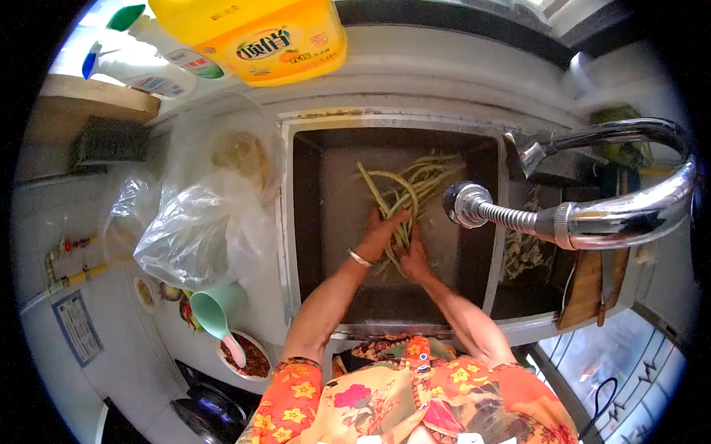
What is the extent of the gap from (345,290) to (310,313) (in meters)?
0.073

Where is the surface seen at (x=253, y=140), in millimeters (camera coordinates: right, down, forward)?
(-189, -165, 350)

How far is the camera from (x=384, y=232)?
0.429 metres

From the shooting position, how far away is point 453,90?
29.8 cm

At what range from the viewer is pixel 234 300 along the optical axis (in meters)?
0.441

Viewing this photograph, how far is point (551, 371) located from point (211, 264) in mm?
1790

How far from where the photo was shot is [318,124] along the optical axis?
0.355m

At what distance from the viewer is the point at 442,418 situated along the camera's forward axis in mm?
160

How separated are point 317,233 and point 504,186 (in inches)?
16.32

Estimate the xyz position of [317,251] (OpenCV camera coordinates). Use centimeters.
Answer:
(-10.2, 4.3, 54.0)

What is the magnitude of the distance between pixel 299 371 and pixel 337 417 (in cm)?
8.6

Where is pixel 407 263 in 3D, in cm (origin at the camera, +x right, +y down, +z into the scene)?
(9.6, 6.1, 45.8)

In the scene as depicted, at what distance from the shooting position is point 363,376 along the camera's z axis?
23.3 centimetres

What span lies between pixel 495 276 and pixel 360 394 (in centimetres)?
32.4

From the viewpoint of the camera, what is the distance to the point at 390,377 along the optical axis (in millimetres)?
241

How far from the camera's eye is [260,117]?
349 mm

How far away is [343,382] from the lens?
231 mm
